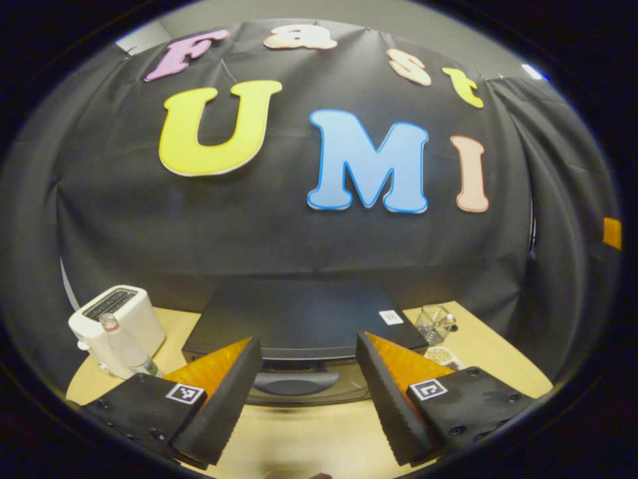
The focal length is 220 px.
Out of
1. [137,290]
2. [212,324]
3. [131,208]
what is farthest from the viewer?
[131,208]

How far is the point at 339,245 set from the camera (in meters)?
0.57

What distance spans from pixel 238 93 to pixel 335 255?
601mm

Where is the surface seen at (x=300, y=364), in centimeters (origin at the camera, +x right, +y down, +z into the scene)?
(-2.0, 17.3, 21.6)

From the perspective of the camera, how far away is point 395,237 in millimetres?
584

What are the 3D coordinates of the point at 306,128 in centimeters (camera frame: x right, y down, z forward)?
(-2.9, -33.4, 49.3)

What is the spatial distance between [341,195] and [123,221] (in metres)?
0.65

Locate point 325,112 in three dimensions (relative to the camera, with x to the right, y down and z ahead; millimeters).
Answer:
(27, -396, 485)

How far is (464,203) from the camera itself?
0.60 metres

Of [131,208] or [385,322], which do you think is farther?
[131,208]

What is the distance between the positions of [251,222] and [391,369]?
0.50 m

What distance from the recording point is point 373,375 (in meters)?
0.10

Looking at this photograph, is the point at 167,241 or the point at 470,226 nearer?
the point at 167,241

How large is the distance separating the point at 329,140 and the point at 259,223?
31.0cm

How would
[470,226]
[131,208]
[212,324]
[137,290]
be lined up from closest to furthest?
[212,324]
[137,290]
[131,208]
[470,226]

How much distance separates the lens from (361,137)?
0.51 m

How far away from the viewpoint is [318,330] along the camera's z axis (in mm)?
279

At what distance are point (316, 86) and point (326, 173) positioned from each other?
0.32 metres

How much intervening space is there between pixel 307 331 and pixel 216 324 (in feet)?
0.45

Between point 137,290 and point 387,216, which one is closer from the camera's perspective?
point 137,290

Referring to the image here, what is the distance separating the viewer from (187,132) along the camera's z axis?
429mm

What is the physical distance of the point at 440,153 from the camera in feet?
1.82

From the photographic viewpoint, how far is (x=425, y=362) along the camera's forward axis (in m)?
0.09
